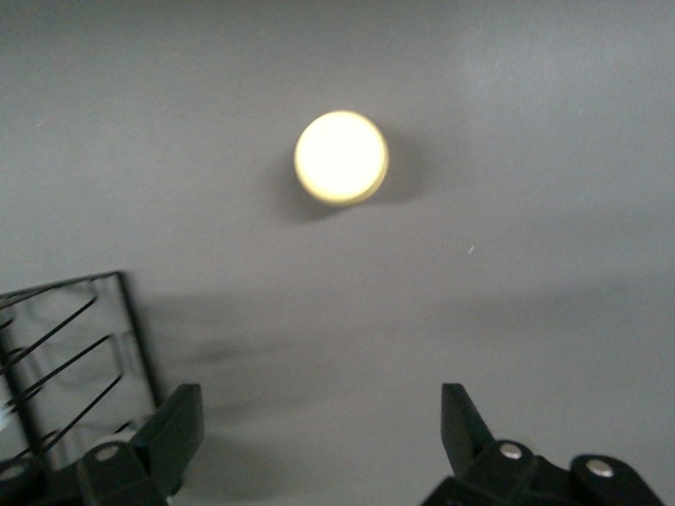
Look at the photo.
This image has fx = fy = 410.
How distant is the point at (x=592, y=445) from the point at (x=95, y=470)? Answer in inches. 17.8 in
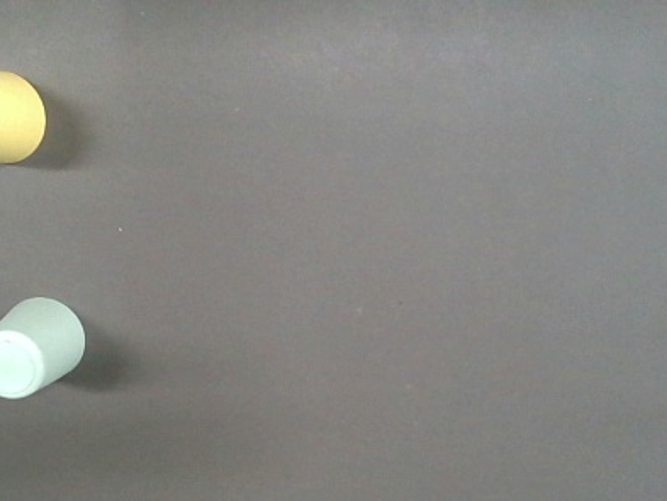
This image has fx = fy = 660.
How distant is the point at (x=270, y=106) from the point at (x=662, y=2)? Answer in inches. 12.9 in
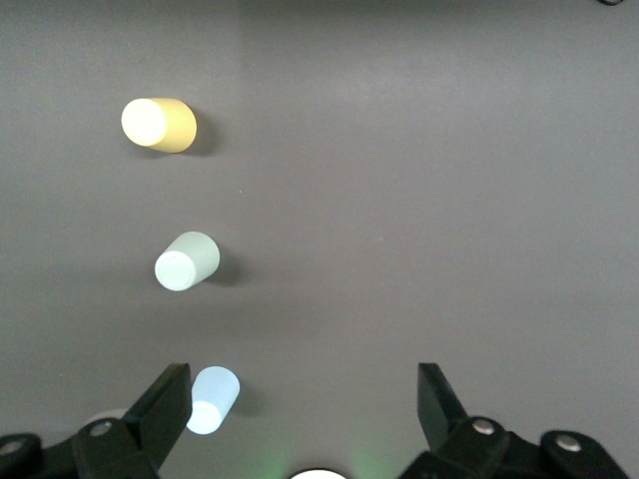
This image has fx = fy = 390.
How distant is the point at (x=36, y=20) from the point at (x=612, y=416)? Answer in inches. 42.7 in
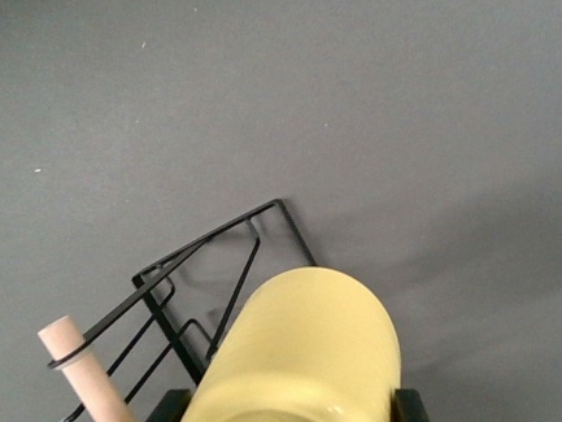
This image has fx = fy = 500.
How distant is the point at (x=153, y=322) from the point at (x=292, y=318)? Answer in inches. 10.9 in
